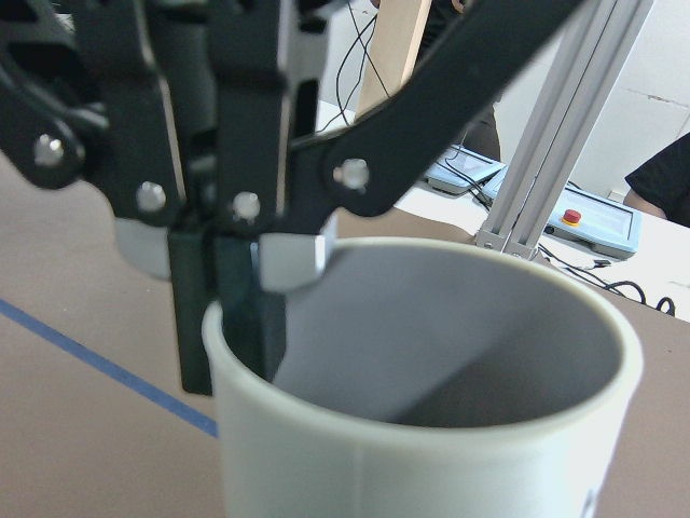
### I want to know how far the cup @ <431, 452> is from the camera.
(A) 0.8 cm
(B) 1.7 cm
(C) 6.9 cm
(D) 3.4 cm
C

### Where along the depth axis is the spot at pixel <607, 217>, counting from the camera?
(A) 98.9 cm
(B) 144.2 cm
A

### Please determine whether the spot at pixel <270, 55> is closer to the camera than the spot at pixel <637, 282>.
(A) Yes
(B) No
A

### Please determine how far apart the cup @ <431, 452> and the spot at pixel <143, 434> are.
(A) 9.2 cm
(B) 16.0 cm
(C) 27.8 cm
C

### Next, the distance between the spot at pixel <315, 207> and the spot at pixel <270, 55>.
(A) 2.5 cm
(B) 5.1 cm
(C) 1.3 cm
(D) 0.6 cm
A

### distance camera the spot at pixel <143, 434>
(A) 103.4 cm
(B) 55.7 cm
(C) 30.0 cm
(D) 16.2 cm
C

### Along the viewing direction, how far away is the spot at pixel <315, 207>?
(A) 17.2 cm
(B) 8.6 cm
B

### What's the distance to the spot at pixel <418, 118> from the camera position?
(A) 7.4 cm
(B) 2.3 cm
(C) 4.1 cm
(D) 13.3 cm
A

